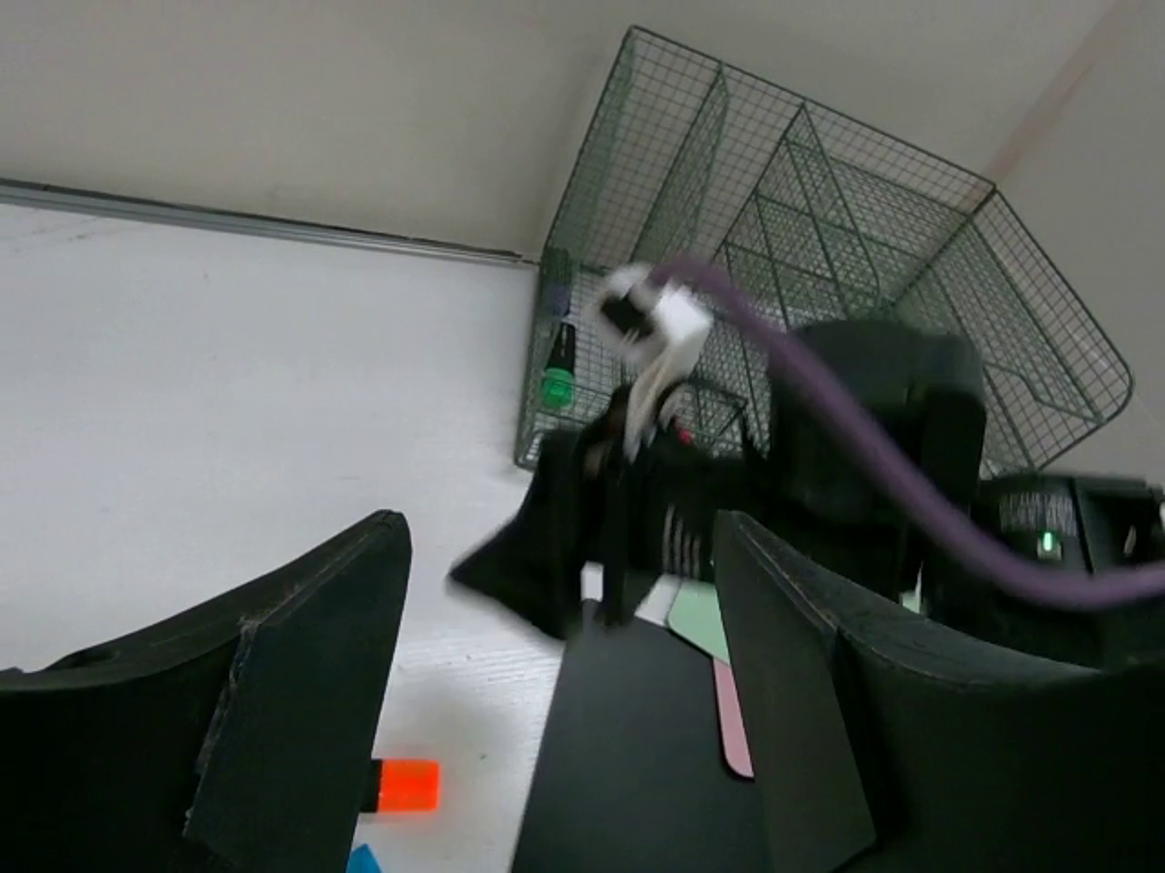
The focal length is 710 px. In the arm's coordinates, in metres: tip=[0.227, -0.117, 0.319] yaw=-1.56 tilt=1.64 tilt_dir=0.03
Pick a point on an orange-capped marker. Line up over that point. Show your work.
Orange-capped marker: pixel (403, 782)
Spot straight below the gripper: (376, 869)
Error right in the picture ≈ 0.004 m
Error up in the picture ≈ 0.040 m
Picture right, in the arm's axes = (cos(yaw), sin(yaw)) = (cos(-1.56), sin(-1.56)) = (0.011, -1.000)
Picture up, in the arm's axes = (-sin(yaw), cos(yaw)) = (1.000, 0.011)
Move = error right × picture right + error up × picture up = 0.004 × (0.011, -1.000) + 0.040 × (1.000, 0.011) = (0.040, -0.004) m
Target = tip + move = (0.227, -0.117) + (0.040, -0.004) = (0.267, -0.121) m
Distance to move = √(0.040² + (-0.004)²) = 0.040 m
Already lined up (within 0.02 m)? 0.040 ≥ 0.02, so no
